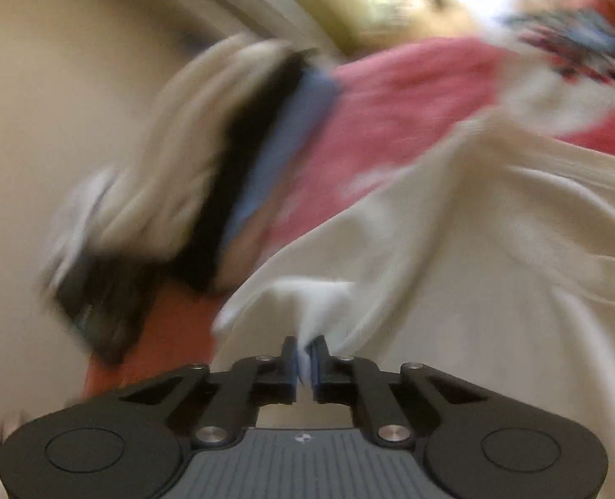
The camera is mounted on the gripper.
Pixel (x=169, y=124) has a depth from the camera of 19.5 cm.
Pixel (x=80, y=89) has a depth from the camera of 96.5 cm.
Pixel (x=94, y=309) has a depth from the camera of 36.2 cm.
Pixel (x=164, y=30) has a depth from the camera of 111.8 cm.
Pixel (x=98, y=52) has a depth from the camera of 96.2 cm.
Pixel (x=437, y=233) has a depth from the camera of 14.4 cm.
